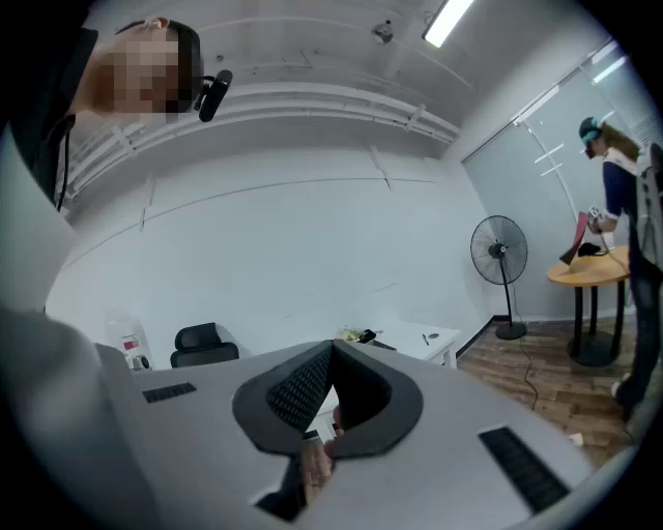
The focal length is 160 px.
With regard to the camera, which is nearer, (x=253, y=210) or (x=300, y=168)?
(x=253, y=210)

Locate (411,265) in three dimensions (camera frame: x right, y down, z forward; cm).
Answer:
(76.0, 4.1, 143.5)

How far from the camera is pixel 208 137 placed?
119.1cm

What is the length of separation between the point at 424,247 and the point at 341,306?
108.8 centimetres

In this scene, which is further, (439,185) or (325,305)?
(439,185)

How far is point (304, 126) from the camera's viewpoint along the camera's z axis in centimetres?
152.4

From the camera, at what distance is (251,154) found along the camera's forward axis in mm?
1272

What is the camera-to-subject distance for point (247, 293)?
103.0 cm

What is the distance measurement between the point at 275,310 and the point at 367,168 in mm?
1692

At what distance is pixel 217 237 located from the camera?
1047 millimetres

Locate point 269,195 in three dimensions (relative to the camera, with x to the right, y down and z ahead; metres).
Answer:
(-0.551, -0.570, 1.228)

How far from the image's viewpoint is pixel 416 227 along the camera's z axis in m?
1.562

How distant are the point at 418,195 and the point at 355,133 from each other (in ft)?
3.782

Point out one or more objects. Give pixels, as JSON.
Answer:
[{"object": "standing fan", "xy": [497, 253]}, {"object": "person", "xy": [620, 176]}, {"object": "round table", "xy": [587, 272]}]

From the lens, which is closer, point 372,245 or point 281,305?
point 281,305

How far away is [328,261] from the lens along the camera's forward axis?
123.5cm

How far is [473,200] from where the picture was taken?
5.733ft

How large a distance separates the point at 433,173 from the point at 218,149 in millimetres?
2798
